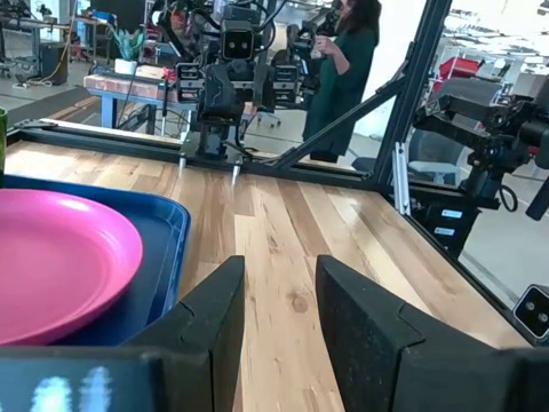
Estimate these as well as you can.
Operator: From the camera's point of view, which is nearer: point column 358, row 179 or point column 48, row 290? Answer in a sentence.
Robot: Point column 48, row 290 is closest.
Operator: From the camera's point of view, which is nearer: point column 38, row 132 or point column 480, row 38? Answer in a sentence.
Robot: Point column 38, row 132 is closest.
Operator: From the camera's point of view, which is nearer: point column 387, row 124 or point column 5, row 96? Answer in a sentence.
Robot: Point column 387, row 124 is closest.
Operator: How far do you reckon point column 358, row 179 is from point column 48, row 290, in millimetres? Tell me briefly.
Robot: Close to 637mm.
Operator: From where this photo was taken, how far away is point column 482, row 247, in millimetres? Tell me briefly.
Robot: Roughly 3106mm.
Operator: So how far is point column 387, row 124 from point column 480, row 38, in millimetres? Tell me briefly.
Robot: 3867mm
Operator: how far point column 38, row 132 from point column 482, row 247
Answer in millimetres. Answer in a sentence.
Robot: The distance is about 3268mm.
